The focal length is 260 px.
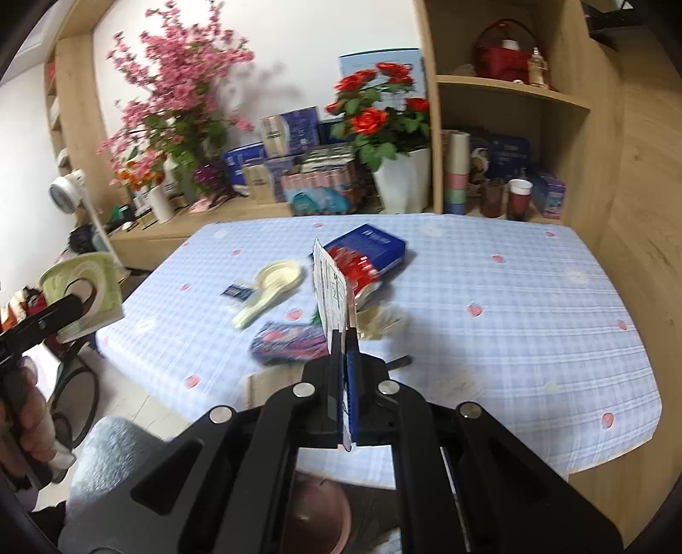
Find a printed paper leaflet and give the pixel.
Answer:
(330, 294)

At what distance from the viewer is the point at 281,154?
2.859 ft

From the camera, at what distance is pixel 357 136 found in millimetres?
578

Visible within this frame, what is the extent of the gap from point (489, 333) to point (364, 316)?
0.192 m

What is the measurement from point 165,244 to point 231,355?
0.979m

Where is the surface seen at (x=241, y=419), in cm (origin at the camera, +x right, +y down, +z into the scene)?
(-3.0, 4.4, 6.6)

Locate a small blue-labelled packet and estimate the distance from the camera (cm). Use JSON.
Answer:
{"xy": [235, 292], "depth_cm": 46.4}

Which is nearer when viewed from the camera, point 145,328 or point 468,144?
point 145,328

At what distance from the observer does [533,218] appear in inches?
24.11

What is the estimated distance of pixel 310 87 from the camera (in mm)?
826

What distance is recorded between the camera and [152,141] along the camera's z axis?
81.8cm

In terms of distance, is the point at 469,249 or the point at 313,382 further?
the point at 469,249

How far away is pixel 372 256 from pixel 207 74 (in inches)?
38.52

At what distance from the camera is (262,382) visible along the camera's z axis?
1.042 feet

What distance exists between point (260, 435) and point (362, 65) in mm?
947

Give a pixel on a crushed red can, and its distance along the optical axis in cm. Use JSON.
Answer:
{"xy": [356, 273], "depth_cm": 41.9}

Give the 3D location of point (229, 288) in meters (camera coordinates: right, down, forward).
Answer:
(-0.218, 0.030, 0.478)

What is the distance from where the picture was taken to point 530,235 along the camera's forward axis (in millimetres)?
515

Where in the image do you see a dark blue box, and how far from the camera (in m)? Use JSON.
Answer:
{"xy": [369, 249], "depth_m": 0.482}

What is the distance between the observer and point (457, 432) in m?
0.061

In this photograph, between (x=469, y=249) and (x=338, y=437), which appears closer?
(x=338, y=437)
